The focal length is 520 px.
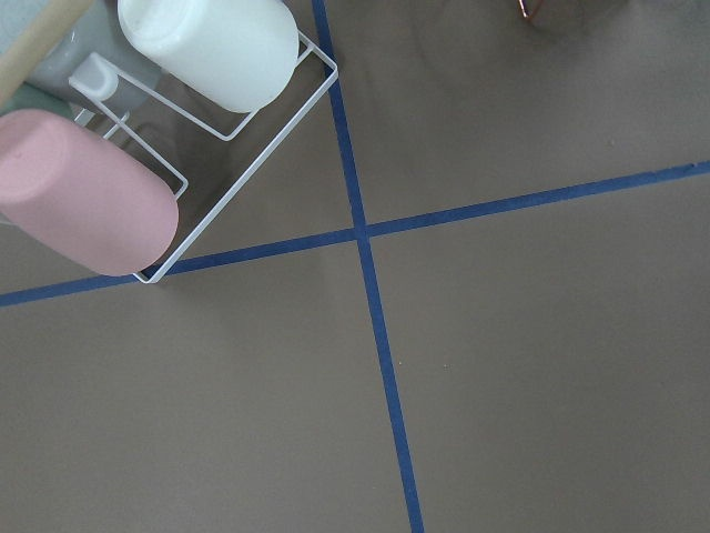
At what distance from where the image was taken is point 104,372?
0.401 meters

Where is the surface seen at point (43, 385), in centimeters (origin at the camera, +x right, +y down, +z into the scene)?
(-24.4, 9.1, 40.2)

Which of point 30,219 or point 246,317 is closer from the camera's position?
point 30,219

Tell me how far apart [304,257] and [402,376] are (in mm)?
119

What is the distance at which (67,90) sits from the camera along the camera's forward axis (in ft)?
0.940

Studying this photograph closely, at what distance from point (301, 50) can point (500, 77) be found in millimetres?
155

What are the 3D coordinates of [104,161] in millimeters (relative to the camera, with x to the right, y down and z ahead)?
(-133, -57, 274)

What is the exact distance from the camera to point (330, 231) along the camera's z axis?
39.9 centimetres

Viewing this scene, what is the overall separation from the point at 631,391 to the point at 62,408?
0.440 meters

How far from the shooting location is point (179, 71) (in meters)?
0.286

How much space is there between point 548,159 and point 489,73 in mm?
80

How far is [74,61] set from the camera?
0.894 ft

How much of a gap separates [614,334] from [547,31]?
23.8 cm

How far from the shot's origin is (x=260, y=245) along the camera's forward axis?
40.0 centimetres

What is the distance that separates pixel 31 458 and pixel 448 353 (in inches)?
13.22

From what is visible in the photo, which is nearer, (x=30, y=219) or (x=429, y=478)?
(x=30, y=219)

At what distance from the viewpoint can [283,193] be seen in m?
0.399

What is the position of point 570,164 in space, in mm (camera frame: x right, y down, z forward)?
(165, -80, 395)

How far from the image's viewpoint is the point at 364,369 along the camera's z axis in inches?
15.64

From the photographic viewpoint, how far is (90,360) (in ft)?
1.318

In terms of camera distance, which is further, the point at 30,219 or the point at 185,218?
the point at 185,218
